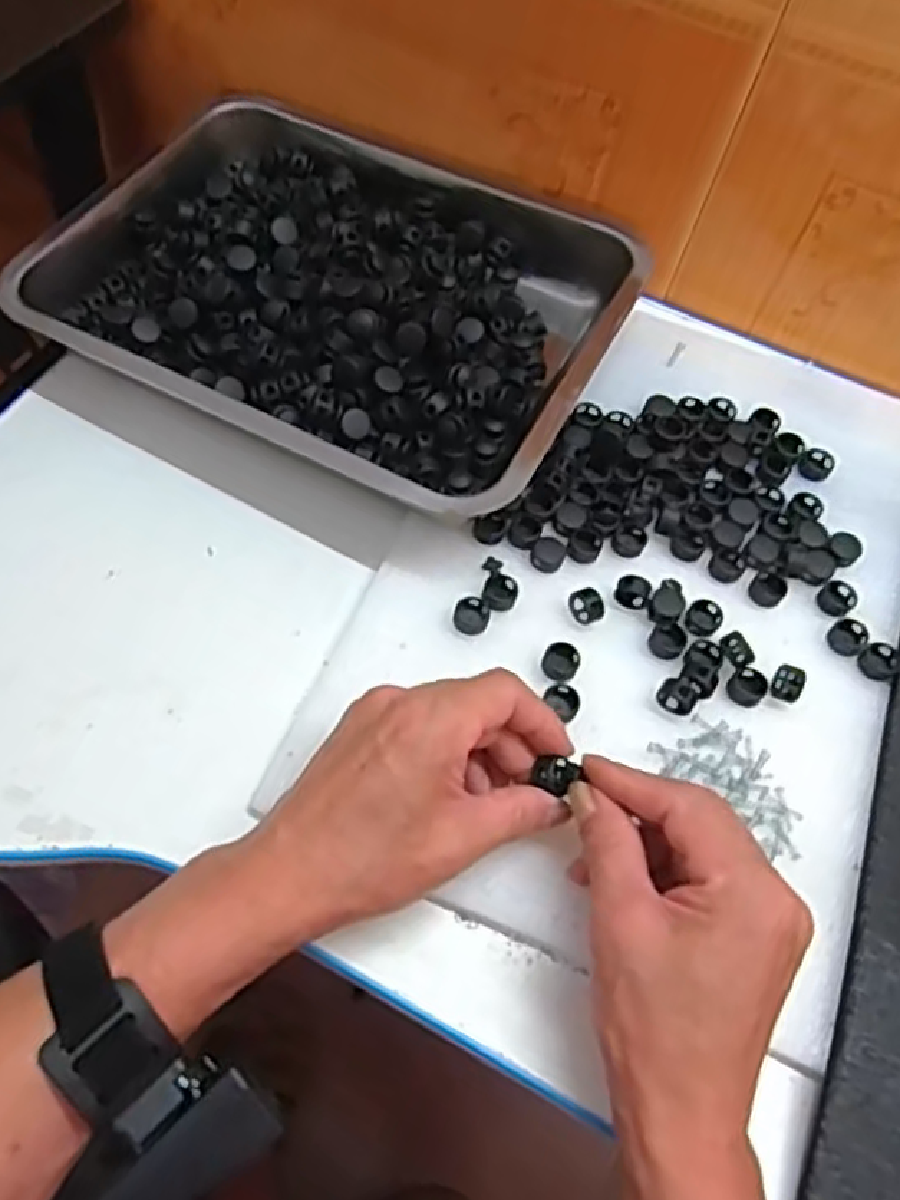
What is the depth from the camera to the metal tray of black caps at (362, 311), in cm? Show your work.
Edge pixels: (19, 254), (528, 484)
Actual span across the view: about 32.3 cm
Apparent span = sqrt((528 - 19)^2 + (484 - 254)^2) = 559 px
Focal length: about 930 px
Distance from the camera = focal length * actual span / apparent span = 930 * 32.3 / 559 = 53.7 cm
